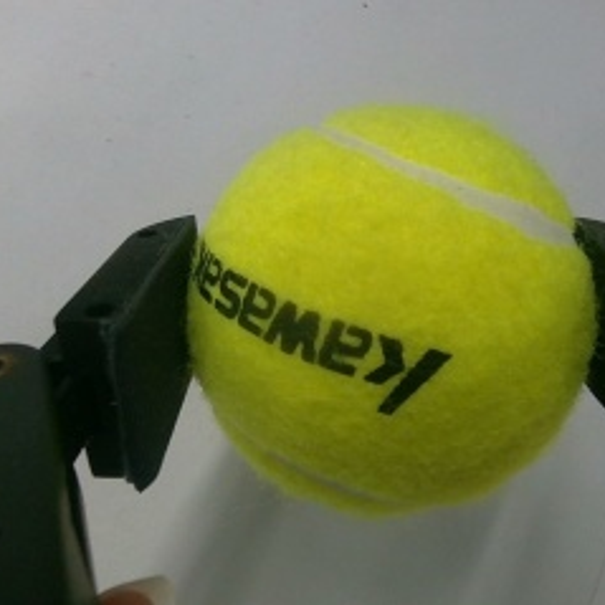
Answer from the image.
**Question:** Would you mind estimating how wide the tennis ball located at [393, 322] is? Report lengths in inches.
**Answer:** about 2.7 in

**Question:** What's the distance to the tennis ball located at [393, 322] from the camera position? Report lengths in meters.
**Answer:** about 0.079 m

